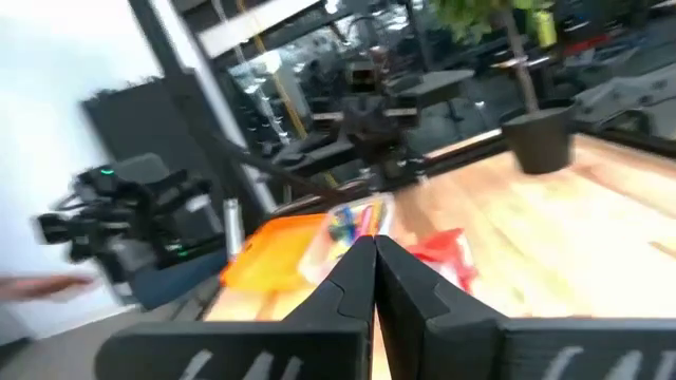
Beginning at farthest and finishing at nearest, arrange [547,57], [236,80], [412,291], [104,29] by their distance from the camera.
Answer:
[236,80] → [104,29] → [547,57] → [412,291]

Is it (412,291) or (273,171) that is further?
(273,171)

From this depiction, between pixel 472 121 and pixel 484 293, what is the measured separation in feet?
11.039

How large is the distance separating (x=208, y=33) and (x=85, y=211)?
144.79 inches

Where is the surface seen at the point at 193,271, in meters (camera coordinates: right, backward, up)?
(-0.773, -1.750, -0.419)

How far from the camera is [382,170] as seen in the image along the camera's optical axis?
75.5 centimetres

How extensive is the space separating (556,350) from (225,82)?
4.330 metres

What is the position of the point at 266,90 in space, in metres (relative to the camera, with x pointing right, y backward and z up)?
(-0.904, -3.968, 1.155)

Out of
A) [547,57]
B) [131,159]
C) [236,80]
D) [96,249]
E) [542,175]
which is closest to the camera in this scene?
[542,175]

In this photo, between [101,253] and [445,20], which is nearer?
[445,20]

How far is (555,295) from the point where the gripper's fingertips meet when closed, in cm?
31.1

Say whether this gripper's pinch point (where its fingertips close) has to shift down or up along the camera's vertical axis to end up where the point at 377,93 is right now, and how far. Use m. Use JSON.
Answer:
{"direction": "up", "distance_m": 0.187}

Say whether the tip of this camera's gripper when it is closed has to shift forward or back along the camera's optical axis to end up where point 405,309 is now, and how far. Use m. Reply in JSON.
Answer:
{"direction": "back", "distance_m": 0.039}

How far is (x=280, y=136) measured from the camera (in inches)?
160.77

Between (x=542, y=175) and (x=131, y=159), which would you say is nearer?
(x=542, y=175)

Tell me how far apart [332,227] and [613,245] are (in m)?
0.402

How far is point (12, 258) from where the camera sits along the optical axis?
8.811 ft

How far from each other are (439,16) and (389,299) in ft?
1.864

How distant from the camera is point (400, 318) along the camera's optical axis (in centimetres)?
7.4

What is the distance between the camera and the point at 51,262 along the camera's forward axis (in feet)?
9.212

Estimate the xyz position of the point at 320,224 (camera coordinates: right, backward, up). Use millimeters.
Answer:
(-49, -701, -70)

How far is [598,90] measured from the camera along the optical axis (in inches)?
125.42

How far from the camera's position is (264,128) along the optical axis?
13.360 ft

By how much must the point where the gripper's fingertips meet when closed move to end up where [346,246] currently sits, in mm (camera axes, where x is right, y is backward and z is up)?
(-7, -459, -75)

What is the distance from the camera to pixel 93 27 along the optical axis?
9.770 feet

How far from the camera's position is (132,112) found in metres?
2.996

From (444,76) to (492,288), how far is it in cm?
99.4
